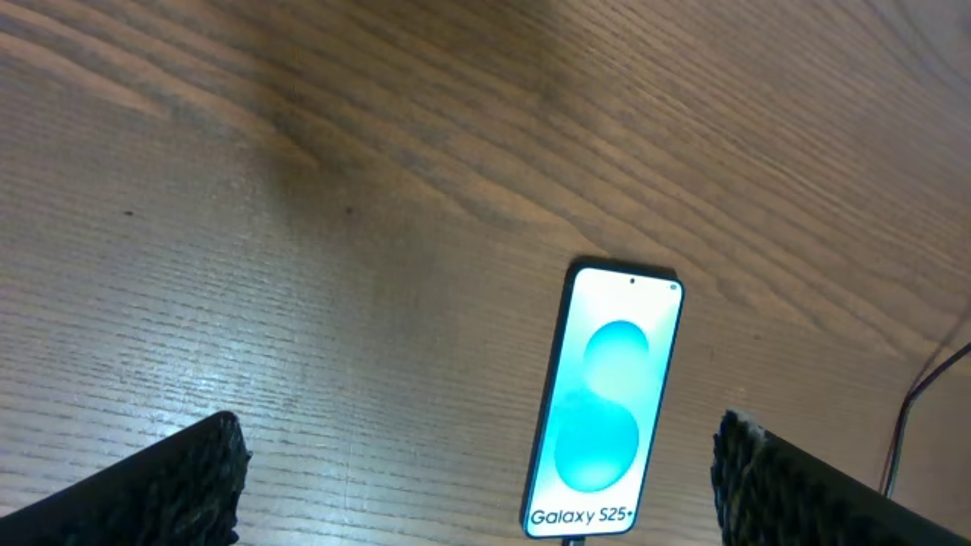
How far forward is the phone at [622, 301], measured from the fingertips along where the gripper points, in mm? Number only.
166
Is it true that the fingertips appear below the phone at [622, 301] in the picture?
Yes
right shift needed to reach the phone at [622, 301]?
Yes
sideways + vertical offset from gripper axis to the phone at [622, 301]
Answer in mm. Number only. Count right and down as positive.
(74, 61)
